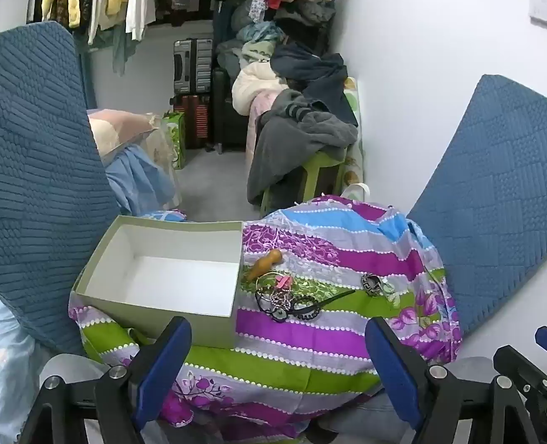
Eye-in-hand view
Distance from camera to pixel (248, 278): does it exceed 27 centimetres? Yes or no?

yes

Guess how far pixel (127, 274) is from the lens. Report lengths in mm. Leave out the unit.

447

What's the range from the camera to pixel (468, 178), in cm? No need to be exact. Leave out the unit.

44

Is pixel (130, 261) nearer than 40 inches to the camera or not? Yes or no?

yes

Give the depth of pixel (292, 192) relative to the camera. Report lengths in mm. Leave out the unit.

1180

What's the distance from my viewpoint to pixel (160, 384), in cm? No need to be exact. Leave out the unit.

7

